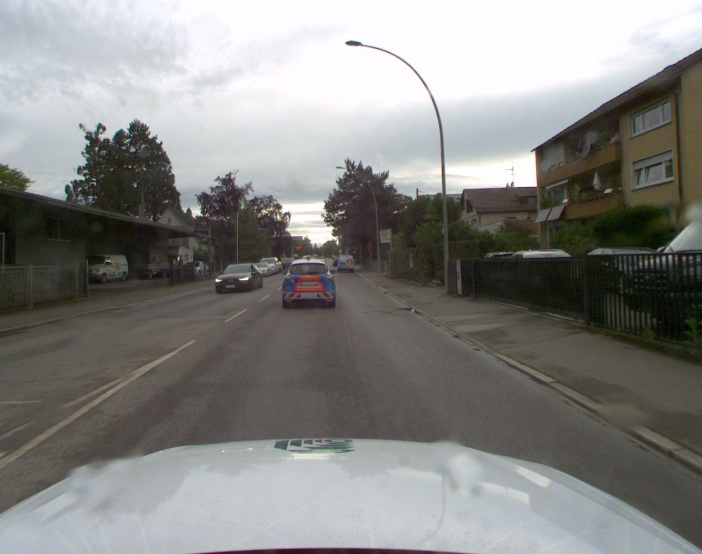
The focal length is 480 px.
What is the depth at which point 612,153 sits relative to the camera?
28.2 meters

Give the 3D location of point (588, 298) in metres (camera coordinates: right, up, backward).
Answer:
(4.18, -0.37, -9.06)

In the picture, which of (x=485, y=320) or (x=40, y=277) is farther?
(x=40, y=277)

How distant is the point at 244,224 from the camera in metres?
61.5

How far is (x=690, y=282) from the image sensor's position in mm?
6779

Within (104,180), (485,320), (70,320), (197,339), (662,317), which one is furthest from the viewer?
(104,180)

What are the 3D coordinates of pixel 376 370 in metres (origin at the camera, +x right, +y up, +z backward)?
(0.31, -1.24, -6.64)

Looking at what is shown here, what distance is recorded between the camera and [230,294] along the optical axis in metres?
22.2

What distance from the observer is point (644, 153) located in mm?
26236

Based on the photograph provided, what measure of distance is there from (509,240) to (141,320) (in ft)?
78.1

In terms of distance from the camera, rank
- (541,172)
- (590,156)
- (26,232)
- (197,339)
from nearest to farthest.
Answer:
(197,339), (26,232), (590,156), (541,172)

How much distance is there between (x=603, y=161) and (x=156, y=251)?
32257 mm

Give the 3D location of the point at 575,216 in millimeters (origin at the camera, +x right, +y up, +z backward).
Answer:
(14386, 3998, -32652)

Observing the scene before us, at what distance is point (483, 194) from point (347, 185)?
20.5 m

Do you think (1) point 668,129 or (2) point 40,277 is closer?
(2) point 40,277

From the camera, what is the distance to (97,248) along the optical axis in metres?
32.8

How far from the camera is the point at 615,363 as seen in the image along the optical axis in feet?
21.7

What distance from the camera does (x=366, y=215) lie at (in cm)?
5368

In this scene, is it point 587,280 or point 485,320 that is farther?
point 485,320

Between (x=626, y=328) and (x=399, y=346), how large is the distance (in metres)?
3.54

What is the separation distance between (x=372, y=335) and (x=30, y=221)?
861 inches

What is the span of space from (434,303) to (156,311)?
9.01 m

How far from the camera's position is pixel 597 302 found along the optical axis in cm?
883
